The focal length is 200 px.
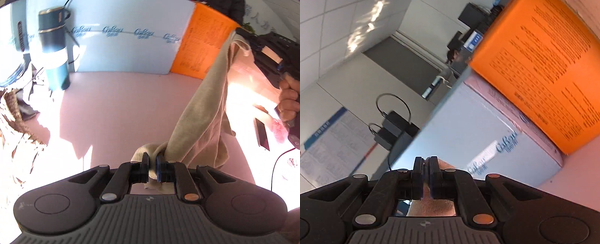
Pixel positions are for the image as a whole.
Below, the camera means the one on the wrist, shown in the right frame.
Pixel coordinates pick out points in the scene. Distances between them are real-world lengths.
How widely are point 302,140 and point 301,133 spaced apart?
0.318 ft

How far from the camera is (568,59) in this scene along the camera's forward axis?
272mm

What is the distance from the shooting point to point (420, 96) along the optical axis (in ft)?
11.824

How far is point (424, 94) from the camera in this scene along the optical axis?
144.07 inches

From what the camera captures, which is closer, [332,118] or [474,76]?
[474,76]

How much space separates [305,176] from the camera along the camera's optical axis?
1.952 meters

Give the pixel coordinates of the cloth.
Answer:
[430, 211]

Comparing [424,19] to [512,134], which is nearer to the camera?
[512,134]

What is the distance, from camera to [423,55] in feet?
13.309

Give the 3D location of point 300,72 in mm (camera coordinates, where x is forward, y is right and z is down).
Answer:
(2050, -1953, -651)

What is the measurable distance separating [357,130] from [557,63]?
110.84 inches

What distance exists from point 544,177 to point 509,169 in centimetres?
8.3

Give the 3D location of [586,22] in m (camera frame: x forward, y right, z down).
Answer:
(0.186, 0.175, -0.119)

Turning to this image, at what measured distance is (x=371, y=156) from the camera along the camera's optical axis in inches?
102.65

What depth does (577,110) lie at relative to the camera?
0.314 metres

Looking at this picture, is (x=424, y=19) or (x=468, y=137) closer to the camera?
(x=468, y=137)

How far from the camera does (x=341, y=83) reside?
9.374 feet

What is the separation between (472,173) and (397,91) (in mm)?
3155
